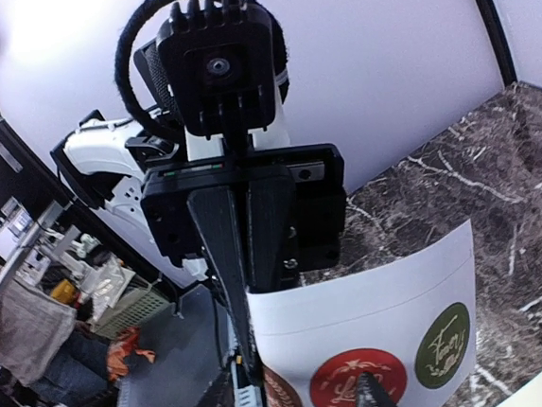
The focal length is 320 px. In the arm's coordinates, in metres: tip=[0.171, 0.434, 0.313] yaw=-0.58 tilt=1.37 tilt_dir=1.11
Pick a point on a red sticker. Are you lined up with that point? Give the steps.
Red sticker: at (335, 379)
Going straight down, the gripper lands at: (295, 385)
Error right in the image ≈ 0.013 m
Error up in the image ≈ 0.000 m
Image right, in the arm's axes = (cos(yaw), sin(yaw)) = (cos(-0.58), sin(-0.58)) = (0.836, -0.548)
Image up, in the arm's axes = (-sin(yaw), cos(yaw)) = (0.548, 0.836)
Move = error right × image right + error up × image up = 0.013 × (0.836, -0.548) + 0.000 × (0.548, 0.836) = (0.011, -0.007) m
Target = tip + move = (0.171, 0.434) + (0.011, -0.007) = (0.182, 0.427) m
Distance to move = √(0.011² + (-0.007)²) = 0.013 m
Lined up (within 0.02 m)? 0.013 < 0.02, so yes
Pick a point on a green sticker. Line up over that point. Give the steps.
Green sticker: at (442, 348)
Going straight down, the gripper lands at: (295, 385)
Error right in the image ≈ 0.045 m
Error up in the image ≈ 0.009 m
Image right, in the arm's axes = (cos(yaw), sin(yaw)) = (cos(-0.58), sin(-0.58)) = (0.836, -0.548)
Image up, in the arm's axes = (-sin(yaw), cos(yaw)) = (0.548, 0.836)
Move = error right × image right + error up × image up = 0.045 × (0.836, -0.548) + 0.009 × (0.548, 0.836) = (0.043, -0.017) m
Target = tip + move = (0.171, 0.434) + (0.043, -0.017) = (0.214, 0.417) m
Distance to move = √(0.043² + (-0.017)²) = 0.046 m
Lined up to begin with (within 0.02 m)? 0.046 ≥ 0.02, so no
